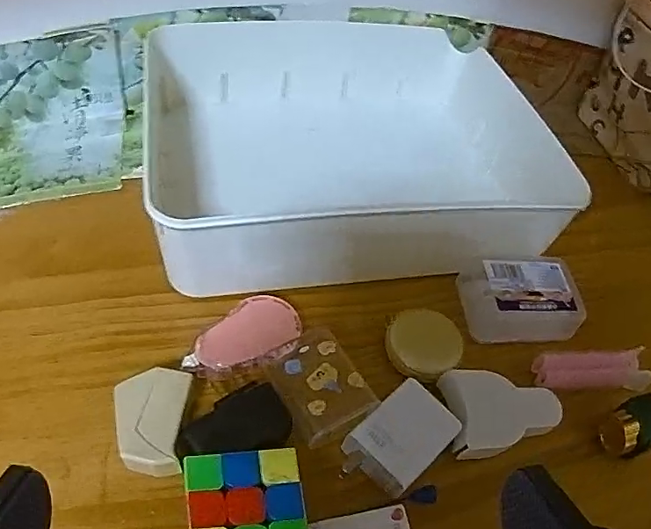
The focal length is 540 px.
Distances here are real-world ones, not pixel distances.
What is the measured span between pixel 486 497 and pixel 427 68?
0.408 m

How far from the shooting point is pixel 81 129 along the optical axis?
1.606ft

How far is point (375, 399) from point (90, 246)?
0.263 meters

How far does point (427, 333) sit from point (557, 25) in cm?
37.7

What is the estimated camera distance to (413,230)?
36.5 cm

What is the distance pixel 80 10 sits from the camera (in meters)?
0.394

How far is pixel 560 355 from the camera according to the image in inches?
15.46

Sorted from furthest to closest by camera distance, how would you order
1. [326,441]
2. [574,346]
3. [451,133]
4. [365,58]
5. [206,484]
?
[451,133] > [365,58] > [574,346] > [326,441] > [206,484]

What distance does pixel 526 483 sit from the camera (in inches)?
3.82

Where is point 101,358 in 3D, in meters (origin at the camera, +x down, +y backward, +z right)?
(0.067, -0.364, -0.162)

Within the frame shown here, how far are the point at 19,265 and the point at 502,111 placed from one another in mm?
459

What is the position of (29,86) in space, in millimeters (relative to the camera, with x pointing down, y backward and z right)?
(-174, -432, -271)

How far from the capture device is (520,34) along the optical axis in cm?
51.5

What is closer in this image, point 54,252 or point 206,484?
point 206,484

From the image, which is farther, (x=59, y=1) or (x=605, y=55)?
(x=605, y=55)

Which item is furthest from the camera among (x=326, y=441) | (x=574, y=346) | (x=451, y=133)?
(x=451, y=133)

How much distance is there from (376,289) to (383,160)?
16.5 centimetres

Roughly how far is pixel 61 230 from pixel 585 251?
51.2cm

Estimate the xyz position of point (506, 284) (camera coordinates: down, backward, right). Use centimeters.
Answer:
(1.4, -41.0, 14.3)

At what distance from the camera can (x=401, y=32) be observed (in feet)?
1.611

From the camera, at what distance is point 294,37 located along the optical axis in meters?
0.473

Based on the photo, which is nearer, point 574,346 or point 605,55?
point 574,346

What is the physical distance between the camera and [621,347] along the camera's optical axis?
0.458m
